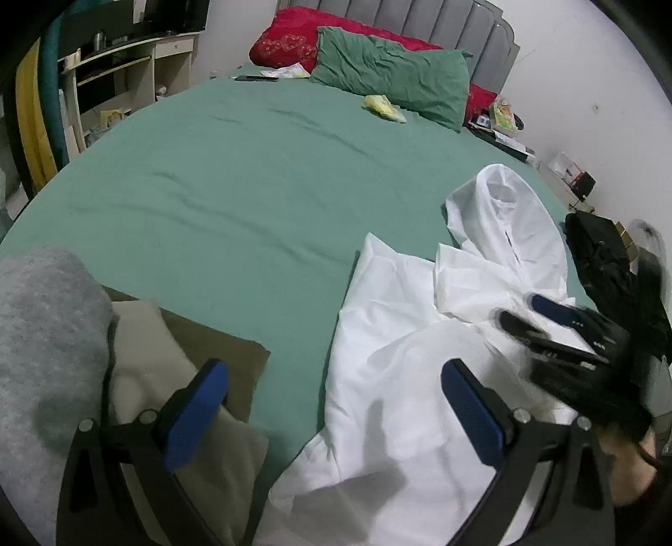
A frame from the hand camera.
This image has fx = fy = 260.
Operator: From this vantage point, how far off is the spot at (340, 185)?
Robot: 31.8 cm
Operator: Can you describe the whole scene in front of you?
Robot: I'm looking over a bed with a green sheet, with red and green pillows against a grey headboard at the far end. A white garment lies spread out on the near side, with folded grey, beige and brown cloth to the left. Black gripper parts with blue pads reach in from the bottom and right, and there is a desk at the upper left.
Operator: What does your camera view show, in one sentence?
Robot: It shows black grippers with blue pads over a bed where a white garment and some folded clothes are lying.
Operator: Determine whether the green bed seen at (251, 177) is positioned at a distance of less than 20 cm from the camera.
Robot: No
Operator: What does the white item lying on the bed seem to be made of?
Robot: Thin woven fabric
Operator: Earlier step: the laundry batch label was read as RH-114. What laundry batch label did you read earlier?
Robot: The laundry batch label was RH-114.
